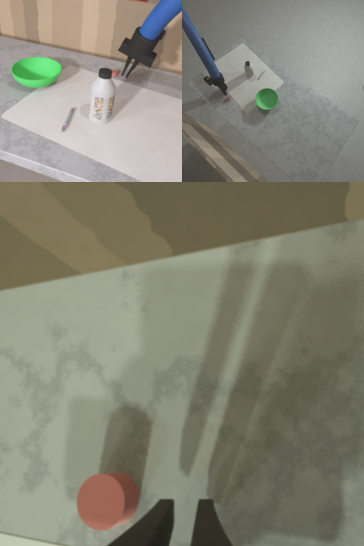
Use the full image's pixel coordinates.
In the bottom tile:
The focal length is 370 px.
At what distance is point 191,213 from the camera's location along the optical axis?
427mm

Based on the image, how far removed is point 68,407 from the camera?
184 mm

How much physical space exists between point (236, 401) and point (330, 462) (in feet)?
0.14

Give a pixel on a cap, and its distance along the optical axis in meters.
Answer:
(107, 500), 0.152 meters

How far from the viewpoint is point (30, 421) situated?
190mm

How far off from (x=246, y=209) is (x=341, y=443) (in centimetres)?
34.6

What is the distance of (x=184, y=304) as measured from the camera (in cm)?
17.3

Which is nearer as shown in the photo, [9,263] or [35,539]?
[35,539]

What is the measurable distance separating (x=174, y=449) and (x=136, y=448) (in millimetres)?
18

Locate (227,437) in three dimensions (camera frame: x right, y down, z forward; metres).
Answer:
(0.019, 0.031, 0.152)

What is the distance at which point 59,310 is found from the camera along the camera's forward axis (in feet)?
0.65

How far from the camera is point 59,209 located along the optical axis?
0.42 metres

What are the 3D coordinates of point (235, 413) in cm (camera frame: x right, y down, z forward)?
(2.2, 2.1, 15.3)

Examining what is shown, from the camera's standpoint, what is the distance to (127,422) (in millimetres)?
170

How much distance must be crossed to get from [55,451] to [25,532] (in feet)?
0.13

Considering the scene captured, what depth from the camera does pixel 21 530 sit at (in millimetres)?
178
